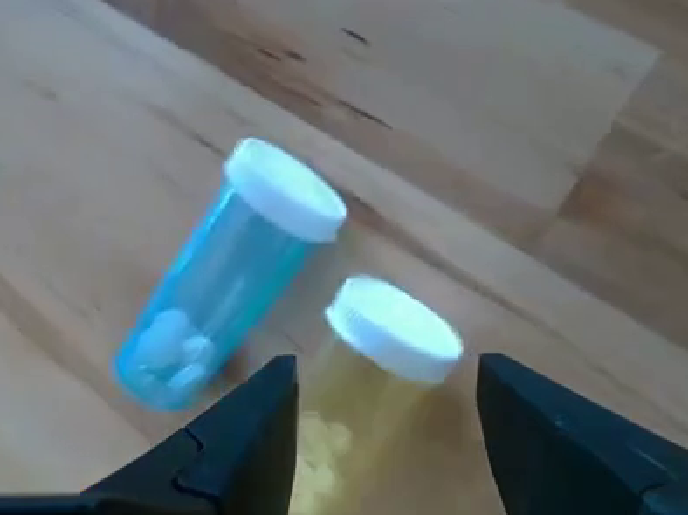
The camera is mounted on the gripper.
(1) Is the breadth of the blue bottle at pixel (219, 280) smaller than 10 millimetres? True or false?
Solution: false
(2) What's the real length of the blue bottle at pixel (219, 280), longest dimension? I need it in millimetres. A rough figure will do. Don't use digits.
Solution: sixty-five millimetres
